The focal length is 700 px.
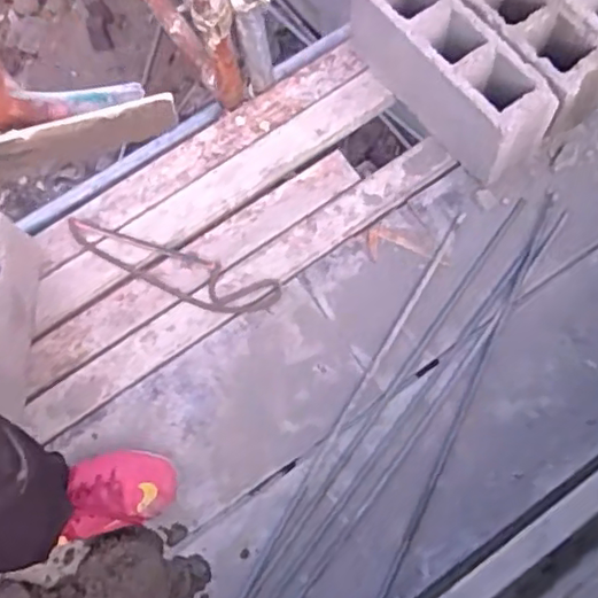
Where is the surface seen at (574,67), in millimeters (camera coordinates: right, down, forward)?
(468, -395, 1162)

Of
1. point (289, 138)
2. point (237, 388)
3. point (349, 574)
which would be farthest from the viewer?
point (289, 138)

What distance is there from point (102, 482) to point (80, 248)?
435 mm

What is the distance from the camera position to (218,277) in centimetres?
127.5

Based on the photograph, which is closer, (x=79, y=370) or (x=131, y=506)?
(x=131, y=506)

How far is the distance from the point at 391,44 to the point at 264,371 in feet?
2.127

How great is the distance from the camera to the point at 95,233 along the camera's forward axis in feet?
4.317

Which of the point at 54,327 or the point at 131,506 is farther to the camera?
the point at 54,327

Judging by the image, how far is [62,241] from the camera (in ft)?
4.302

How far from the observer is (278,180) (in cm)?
134.7

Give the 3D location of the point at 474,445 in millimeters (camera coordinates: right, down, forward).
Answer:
(289, 239, 1188)

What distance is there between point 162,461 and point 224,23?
734 mm

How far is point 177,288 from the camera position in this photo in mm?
1283

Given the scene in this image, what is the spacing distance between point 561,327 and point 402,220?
0.332m

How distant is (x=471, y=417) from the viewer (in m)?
1.204

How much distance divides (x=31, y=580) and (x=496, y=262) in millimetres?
945

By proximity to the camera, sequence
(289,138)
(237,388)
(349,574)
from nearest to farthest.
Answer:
(349,574) → (237,388) → (289,138)

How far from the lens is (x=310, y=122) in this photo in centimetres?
136.4

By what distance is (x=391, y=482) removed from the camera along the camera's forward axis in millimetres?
1152

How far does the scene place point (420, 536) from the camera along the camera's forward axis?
3.670 feet

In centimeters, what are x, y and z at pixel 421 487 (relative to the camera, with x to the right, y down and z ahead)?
(19.5, 29.6, 115.0)

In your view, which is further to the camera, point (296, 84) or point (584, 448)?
point (296, 84)

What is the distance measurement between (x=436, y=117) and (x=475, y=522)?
0.714 metres
